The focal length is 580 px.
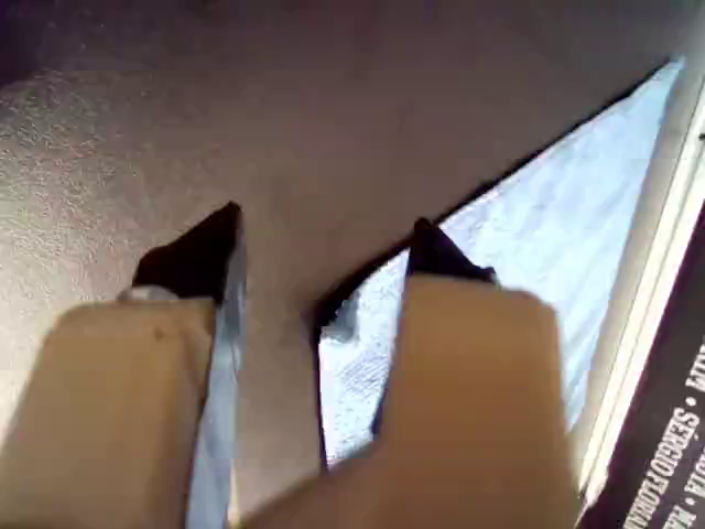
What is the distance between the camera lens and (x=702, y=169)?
18.45 inches

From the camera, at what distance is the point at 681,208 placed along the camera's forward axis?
48.3 cm

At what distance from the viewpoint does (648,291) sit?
532mm
